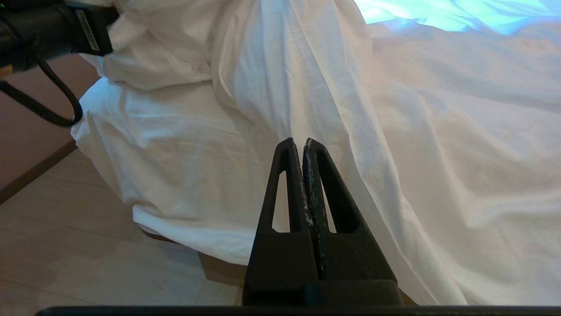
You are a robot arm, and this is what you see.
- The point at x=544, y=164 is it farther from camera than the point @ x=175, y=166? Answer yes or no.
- No
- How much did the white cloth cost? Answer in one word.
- Unknown
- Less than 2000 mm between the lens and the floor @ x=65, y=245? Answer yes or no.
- Yes
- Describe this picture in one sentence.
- A black gripper points toward a large, rumpled white cloth that hangs down near a floor, with a black object and cable at the upper left.
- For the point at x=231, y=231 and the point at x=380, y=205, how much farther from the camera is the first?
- 251 mm
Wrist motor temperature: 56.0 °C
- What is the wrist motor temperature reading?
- The wrist motor temperature reads 56.0 °C.
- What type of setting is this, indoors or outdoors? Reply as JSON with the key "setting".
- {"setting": "indoors"}
